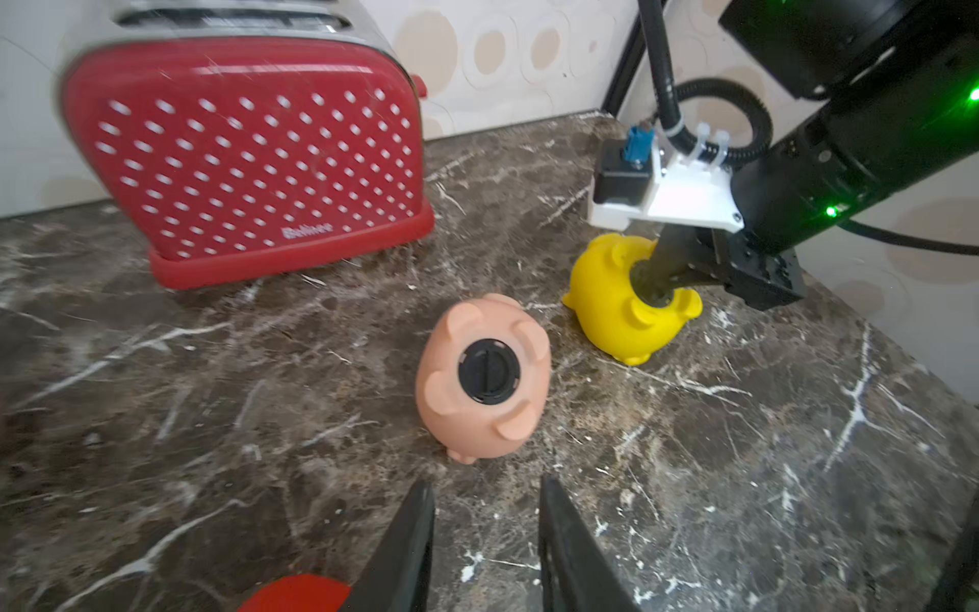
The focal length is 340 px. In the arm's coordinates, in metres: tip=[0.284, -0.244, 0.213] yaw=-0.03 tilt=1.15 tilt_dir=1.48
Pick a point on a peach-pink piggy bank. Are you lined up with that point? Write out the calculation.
Peach-pink piggy bank: pixel (484, 371)
Spot straight below the gripper: (443, 562)
Error right in the picture ~ 0.016 m
Error up in the picture ~ 0.097 m
Picture right, in the arm's axes = (cos(yaw), sin(yaw)) = (cos(-0.03), sin(-0.03)) = (1.000, -0.030)
Picture up, in the arm's axes = (-sin(yaw), cos(yaw)) = (0.030, 1.000)
Move = error right * picture right + error up * picture up = 0.016 * (1.000, -0.030) + 0.097 * (0.030, 1.000) = (0.019, 0.097) m
New position = tip + move = (0.284, -0.244) + (0.019, 0.097) = (0.303, -0.147) m
Distance to move = sqrt(0.019**2 + 0.097**2) = 0.099 m
Lined up (within 0.02 m)? 0.099 >= 0.02, so no
